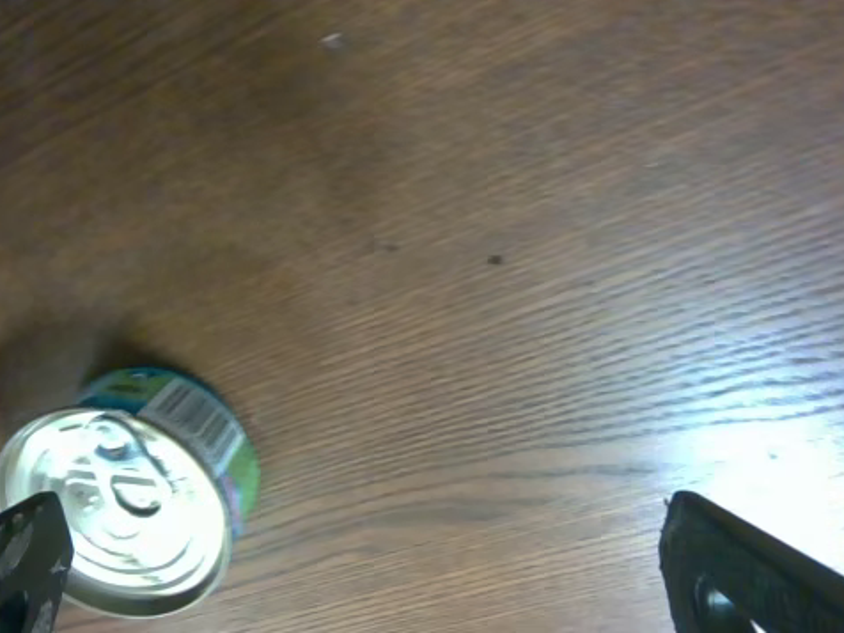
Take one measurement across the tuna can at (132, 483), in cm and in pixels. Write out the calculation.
Actual size ≈ 6.9 cm
Endpoints: (70, 408), (216, 584)
Size in the image = √((216 - 70)² + (584 - 408)²) = 229 px
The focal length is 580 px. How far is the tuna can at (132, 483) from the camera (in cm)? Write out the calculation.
Distance = focal length · actual size / size in the image = 580 · 6.9 / 229 = 17.5 cm
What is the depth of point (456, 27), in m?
0.154
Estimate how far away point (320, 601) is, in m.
0.215
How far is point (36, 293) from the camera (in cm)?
19.2
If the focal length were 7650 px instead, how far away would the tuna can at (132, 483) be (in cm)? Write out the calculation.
Distance = focal length · actual size / size in the image = 7650 · 6.9 / 229 = 230.5 cm
